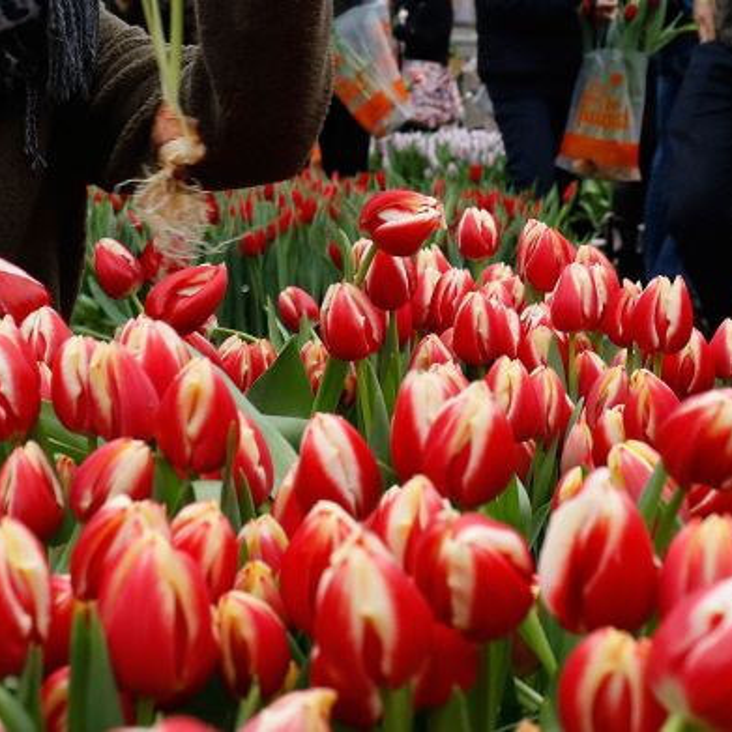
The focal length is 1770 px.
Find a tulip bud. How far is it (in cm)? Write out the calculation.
Pixel: (158, 614)
Edge pixels: (145, 534), (171, 702)
Size in the image = sqrt((171 - 145)^2 + (702 - 534)^2) = 170 px
Real size: about 6.6 cm
Distance = focal length * real size / size in the image = 1770 * 6.6 / 170 = 68.7 cm
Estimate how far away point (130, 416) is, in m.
0.755
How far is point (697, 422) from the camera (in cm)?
70.8
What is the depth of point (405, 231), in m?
0.835
